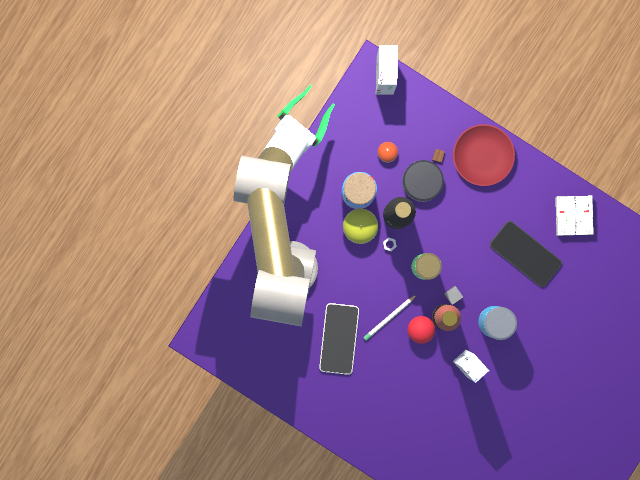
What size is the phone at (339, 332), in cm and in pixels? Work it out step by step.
True span ~ 13.9 cm
Edge pixels: (335, 372), (342, 305)
Span in pixels = sqrt((342 - 335)**2 + (372 - 305)**2) = 67 px
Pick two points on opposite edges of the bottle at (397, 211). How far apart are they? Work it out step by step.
True span ~ 5.7 cm
Edge pixels: (389, 202), (409, 223)
Span in pixels = sqrt((409 - 389)**2 + (223 - 202)**2) = 29 px
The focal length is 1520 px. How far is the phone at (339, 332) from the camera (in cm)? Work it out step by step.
Distance from the camera = focal length * true span / span in pixels = 1520 * 13.9 / 67 = 315.3 cm
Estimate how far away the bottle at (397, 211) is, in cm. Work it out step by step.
Distance from the camera = focal length * true span / span in pixels = 1520 * 5.7 / 29 = 298.8 cm
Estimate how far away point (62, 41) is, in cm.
390.5
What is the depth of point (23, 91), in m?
3.90
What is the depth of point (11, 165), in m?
3.90
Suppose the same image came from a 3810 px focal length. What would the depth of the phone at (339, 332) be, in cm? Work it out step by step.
Distance from the camera = focal length * true span / span in pixels = 3810 * 13.9 / 67 = 790.4 cm
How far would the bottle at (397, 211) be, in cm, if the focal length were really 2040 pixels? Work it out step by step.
Distance from the camera = focal length * true span / span in pixels = 2040 * 5.7 / 29 = 401.0 cm
